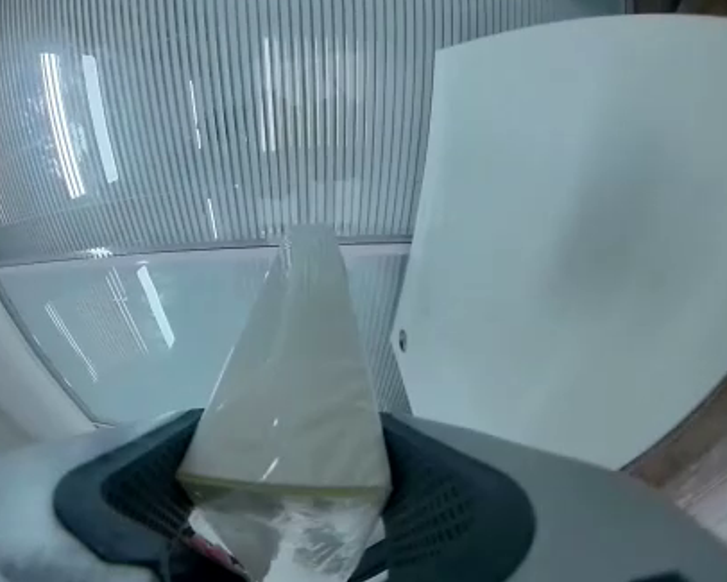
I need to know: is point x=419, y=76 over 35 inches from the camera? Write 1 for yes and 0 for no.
0
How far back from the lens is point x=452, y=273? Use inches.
21.0 inches
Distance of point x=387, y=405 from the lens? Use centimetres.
115.4 centimetres
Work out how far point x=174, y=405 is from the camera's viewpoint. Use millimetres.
970 millimetres
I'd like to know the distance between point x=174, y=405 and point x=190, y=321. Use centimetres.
56.3 centimetres
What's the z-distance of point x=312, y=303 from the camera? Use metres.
0.147 metres
